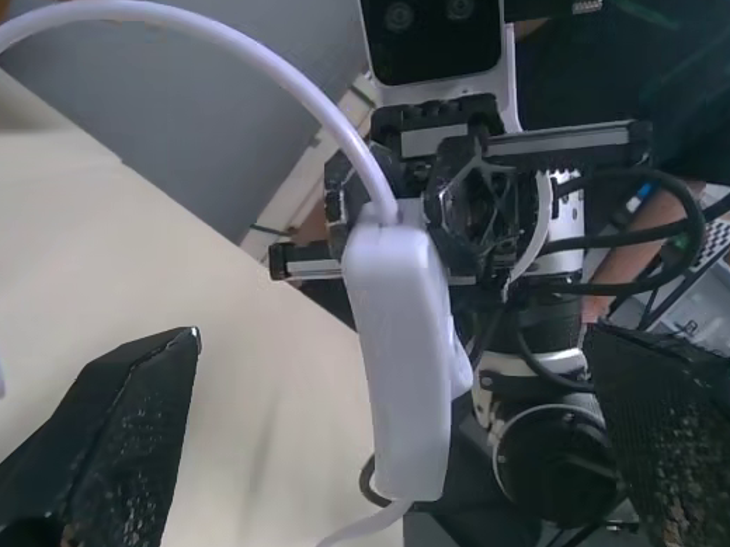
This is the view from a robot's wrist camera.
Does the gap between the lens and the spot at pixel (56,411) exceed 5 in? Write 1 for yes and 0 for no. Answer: 0
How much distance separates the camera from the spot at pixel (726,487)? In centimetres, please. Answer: 6.5 cm
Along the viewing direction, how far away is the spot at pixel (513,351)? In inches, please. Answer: 11.0 in
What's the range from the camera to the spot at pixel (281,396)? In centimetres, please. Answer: 42.7 cm
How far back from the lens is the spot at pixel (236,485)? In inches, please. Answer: 12.4 in
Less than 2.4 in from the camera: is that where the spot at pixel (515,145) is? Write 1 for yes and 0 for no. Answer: 0
